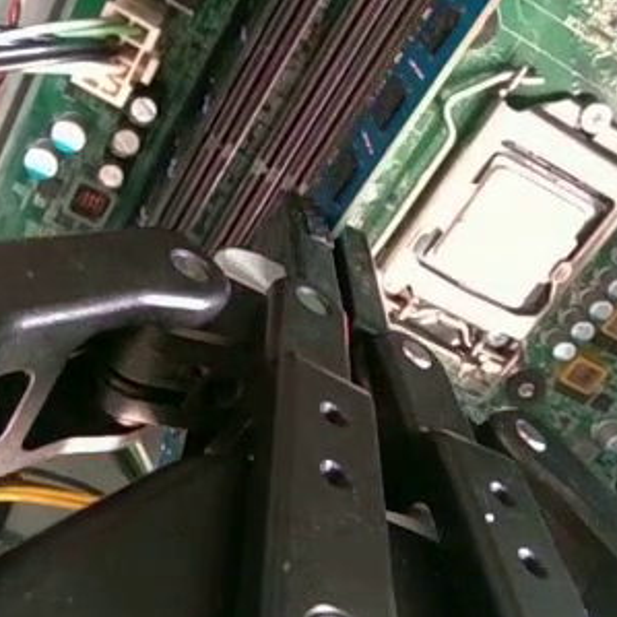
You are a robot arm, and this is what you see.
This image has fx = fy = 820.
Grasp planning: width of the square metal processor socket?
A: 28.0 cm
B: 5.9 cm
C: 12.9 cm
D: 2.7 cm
B
